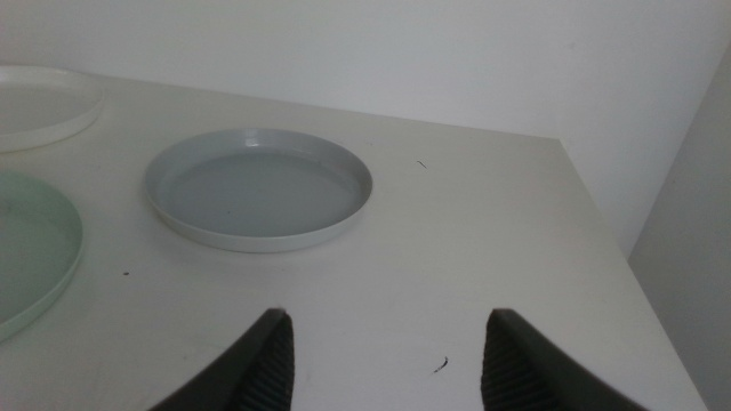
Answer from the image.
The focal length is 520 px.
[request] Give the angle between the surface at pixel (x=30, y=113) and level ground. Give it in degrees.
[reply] 1°
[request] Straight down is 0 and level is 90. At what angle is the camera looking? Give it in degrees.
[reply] 58°
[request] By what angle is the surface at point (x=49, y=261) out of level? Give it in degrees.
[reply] 1°
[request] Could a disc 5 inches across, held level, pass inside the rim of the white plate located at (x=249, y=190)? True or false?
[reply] true
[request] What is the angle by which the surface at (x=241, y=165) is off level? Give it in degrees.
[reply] 1°
